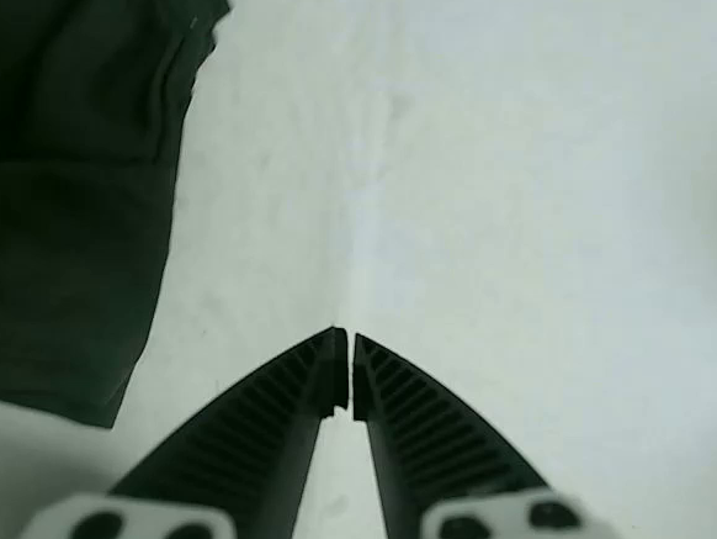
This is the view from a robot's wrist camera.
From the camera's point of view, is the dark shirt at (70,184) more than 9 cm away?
Yes
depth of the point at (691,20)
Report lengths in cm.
26.2 cm
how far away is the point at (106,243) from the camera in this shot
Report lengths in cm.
22.4 cm
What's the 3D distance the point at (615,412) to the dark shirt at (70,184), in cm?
26.2 cm
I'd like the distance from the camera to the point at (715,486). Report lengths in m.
0.278 m
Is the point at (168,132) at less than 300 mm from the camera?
Yes
